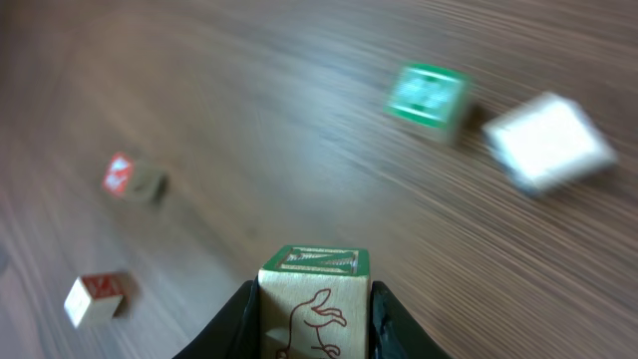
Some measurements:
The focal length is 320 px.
In this image, the depth of the spot at column 289, row 69 is roughly 0.235 meters.
From the spot at column 551, row 176 to the spot at column 594, row 283 it is 0.055 meters.
The depth of the spot at column 118, row 24 is 0.350 meters.
Checking the spot at column 213, row 61 against the spot at column 266, row 149, the one with less depth is the spot at column 266, row 149.
